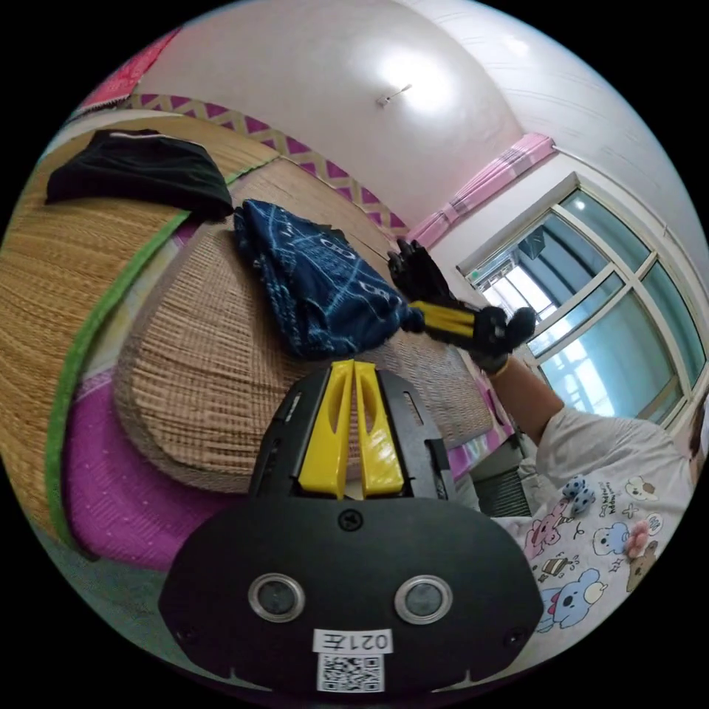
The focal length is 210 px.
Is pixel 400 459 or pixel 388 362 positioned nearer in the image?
pixel 400 459

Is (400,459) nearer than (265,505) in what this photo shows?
No

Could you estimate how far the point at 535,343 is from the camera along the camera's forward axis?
1.035 metres

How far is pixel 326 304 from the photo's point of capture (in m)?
0.177

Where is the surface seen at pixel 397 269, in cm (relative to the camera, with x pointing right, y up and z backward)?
(12.1, 28.0, -59.8)

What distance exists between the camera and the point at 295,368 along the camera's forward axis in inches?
7.42

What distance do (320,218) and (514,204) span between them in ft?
5.315

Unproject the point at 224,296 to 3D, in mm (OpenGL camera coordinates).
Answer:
(-130, 62, -172)

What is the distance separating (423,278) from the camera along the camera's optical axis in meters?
0.568

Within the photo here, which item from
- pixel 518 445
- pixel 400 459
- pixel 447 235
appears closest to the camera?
pixel 400 459

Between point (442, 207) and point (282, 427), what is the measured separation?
2.001 meters

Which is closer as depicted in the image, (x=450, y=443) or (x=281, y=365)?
(x=281, y=365)

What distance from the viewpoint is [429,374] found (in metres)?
0.414

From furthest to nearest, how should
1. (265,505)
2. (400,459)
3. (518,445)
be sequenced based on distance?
(518,445) → (400,459) → (265,505)

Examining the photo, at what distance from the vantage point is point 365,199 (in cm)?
136.6

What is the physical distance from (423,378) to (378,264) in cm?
42.4

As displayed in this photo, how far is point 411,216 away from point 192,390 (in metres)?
2.008

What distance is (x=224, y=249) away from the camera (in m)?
0.199

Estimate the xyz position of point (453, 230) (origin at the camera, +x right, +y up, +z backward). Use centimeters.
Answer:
(79.3, 109.3, -142.9)

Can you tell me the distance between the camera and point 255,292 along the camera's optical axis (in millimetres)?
203

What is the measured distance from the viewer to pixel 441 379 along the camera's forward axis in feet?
1.463

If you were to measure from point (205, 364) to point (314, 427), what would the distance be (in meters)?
0.111

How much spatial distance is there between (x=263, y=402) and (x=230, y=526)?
11.6 cm
